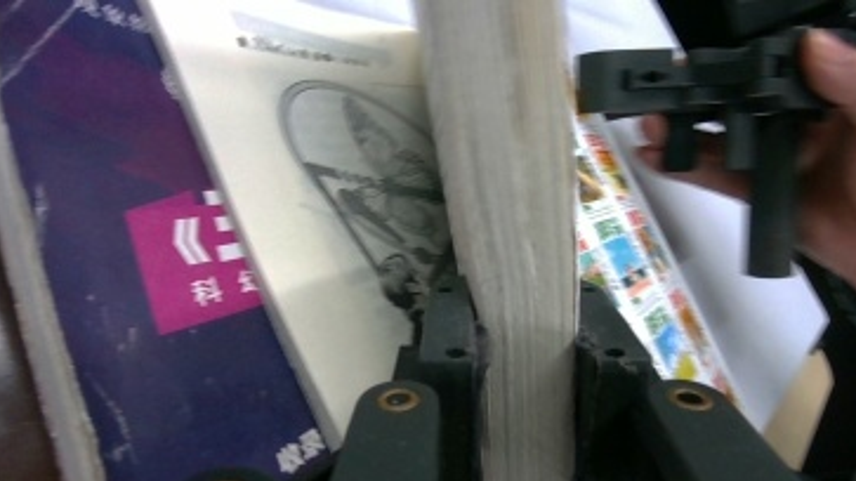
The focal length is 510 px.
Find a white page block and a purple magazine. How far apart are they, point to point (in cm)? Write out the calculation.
White page block: at (498, 178), depth: about 9.1 cm
Purple magazine: at (149, 236), depth: about 9.3 cm
Offset in the image plane: about 6.4 cm
Depth offset = 9.3 - 9.1 = 0.2 cm
Total distance = sqrt(offset in the image plane^2 + depth offset^2) = sqrt(6.4^2 + 0.2^2) = 6.4 cm
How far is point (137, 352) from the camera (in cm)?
8.4
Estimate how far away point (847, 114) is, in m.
0.209
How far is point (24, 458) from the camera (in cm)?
8.7
